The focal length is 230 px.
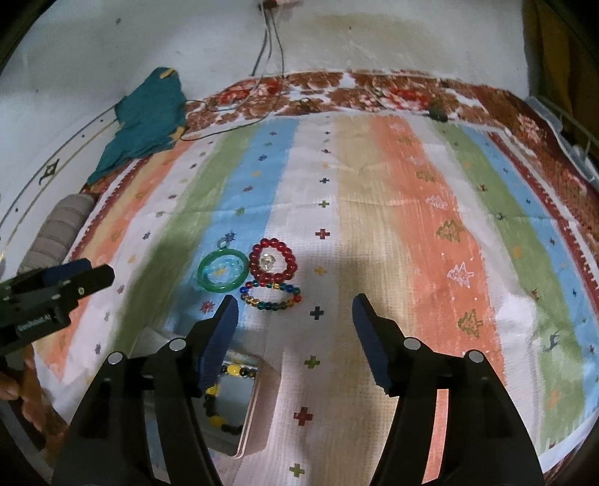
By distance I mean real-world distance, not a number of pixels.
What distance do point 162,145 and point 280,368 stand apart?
0.828 m

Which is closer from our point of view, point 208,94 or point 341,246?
point 341,246

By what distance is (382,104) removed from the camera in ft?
2.006

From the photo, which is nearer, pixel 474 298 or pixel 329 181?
pixel 474 298

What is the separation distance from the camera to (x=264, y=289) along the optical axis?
0.925 feet

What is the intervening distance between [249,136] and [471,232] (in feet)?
1.886

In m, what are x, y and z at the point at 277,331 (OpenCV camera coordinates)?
(-0.023, 0.098, 0.245)

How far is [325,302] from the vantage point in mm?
258

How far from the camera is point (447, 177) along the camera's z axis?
367 millimetres

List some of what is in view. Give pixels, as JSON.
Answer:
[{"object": "bangle", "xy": [222, 272]}]

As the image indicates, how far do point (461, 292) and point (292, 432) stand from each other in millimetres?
251

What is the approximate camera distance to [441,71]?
0.619 metres

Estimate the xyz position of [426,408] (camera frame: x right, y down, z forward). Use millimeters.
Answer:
(35, 45, 44)

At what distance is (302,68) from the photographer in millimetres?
750

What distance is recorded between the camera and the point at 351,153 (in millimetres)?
449

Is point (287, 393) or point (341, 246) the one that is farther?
point (341, 246)

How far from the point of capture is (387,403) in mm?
173

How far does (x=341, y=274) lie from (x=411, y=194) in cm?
19.3
